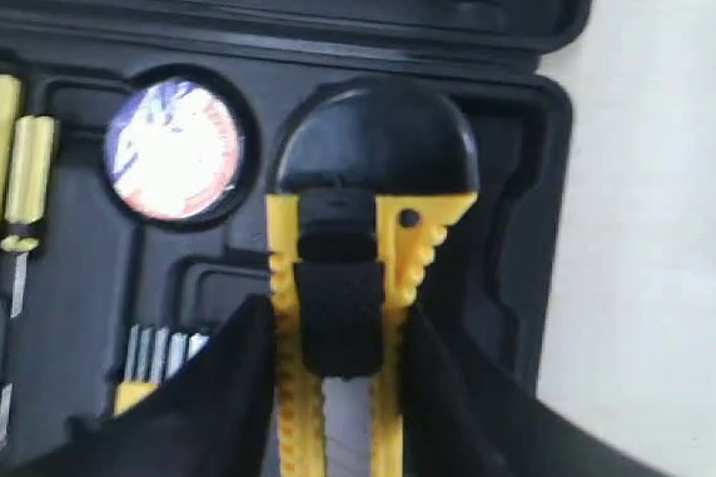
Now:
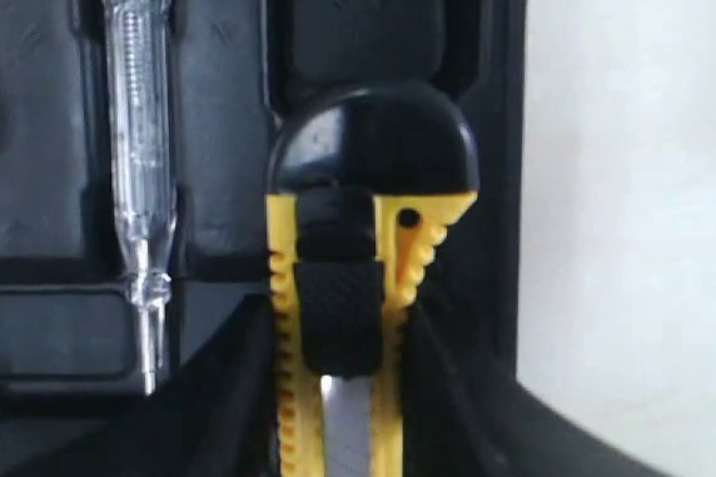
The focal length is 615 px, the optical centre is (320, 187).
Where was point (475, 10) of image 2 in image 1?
[544, 144]
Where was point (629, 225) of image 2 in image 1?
[633, 291]
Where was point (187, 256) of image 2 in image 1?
hidden
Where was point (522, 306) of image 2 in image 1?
[555, 334]
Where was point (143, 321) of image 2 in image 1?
hidden
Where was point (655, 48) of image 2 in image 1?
[660, 179]
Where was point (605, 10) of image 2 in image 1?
[629, 151]
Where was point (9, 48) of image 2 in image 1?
[274, 132]
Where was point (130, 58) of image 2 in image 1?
hidden
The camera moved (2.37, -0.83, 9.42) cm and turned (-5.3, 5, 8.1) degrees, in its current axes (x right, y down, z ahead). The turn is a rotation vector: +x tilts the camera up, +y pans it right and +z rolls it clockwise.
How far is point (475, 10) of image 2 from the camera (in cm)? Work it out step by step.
In image 1: (544, 144)
Lens distortion: small
With the camera's turn undone = (544, 144) rotated by (5.3, -5, -8.1) degrees = (475, 61)
Disparity in y = 61 - 10 = 51 px
Pixels from centre = 61 - 187 = -126 px
Depth = (focal length * move down - pixels from centre * move ahead) / disparity = (615 * (-0.83) - (-126) * 9.42) / 51 = (-510.45 - (-1186.92)) / 51 = 676.47 / 51 = 13.3 cm
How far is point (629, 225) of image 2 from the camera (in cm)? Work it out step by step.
In image 1: (633, 291)
Lens distortion: small
With the camera's turn undone = (633, 291) rotated by (5.3, -5, -8.1) degrees = (573, 191)
Disparity in x = 573 - 629 = -56 px
Pixels from centre = 573 - 320 = 253 px
Depth = (focal length * move right - pixels from centre * move ahead) / disparity = (615 * 2.37 - 253 * 9.42) / (-56) = (1457.55 - 2383.26) / (-56) = -925.71 / (-56) = 16.5 cm
